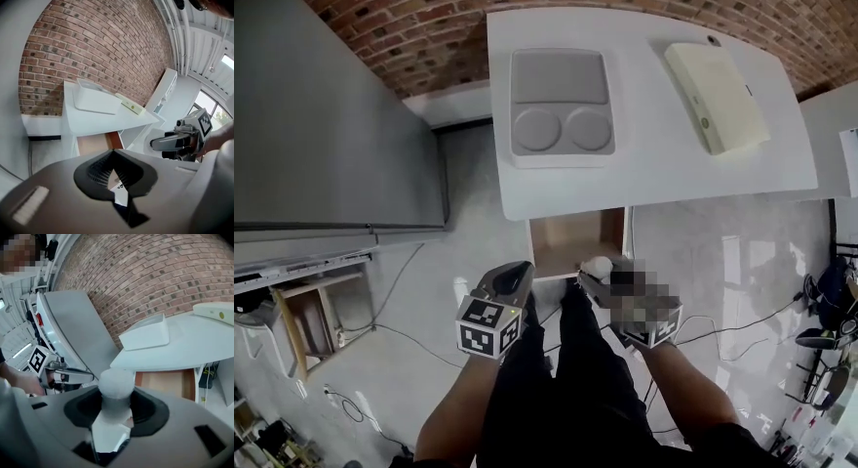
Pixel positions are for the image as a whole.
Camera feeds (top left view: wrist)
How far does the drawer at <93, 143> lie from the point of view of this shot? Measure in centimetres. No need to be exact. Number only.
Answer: 41
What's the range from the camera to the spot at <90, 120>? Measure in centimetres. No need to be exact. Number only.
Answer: 22
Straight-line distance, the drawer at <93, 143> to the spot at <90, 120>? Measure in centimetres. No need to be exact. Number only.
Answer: 25
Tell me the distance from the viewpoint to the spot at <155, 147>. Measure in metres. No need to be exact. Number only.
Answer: 0.14
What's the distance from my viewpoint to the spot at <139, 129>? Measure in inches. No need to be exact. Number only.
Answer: 36
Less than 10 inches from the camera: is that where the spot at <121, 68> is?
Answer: no
